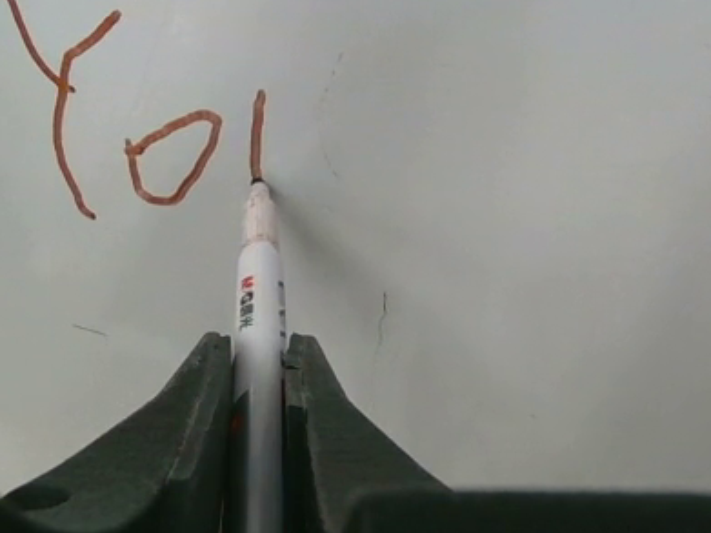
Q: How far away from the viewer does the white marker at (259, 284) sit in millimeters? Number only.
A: 155
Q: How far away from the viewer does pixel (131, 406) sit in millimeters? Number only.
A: 253
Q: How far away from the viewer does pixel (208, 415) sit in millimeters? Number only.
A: 102
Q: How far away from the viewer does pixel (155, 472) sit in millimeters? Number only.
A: 82
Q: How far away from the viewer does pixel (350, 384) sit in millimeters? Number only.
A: 229
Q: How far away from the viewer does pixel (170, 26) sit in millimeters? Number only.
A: 173
